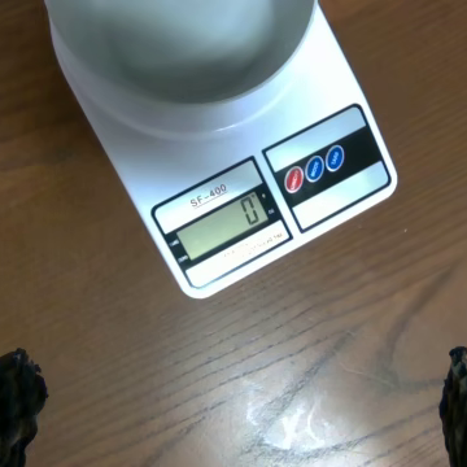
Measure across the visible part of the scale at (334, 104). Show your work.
True size: about 15.0 cm
Edges: (113, 162), (337, 42)
Apparent size = sqrt((337 - 113)^2 + (162 - 42)^2) = 254 px
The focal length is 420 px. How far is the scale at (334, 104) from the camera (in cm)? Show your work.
Depth = focal length * true size / apparent size = 420 * 15.0 / 254 = 24.8 cm
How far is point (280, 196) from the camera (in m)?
0.252
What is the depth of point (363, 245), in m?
0.278
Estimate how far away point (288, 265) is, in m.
0.271
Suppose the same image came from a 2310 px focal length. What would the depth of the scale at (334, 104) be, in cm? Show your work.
Depth = focal length * true size / apparent size = 2310 * 15.0 / 254 = 136.4 cm
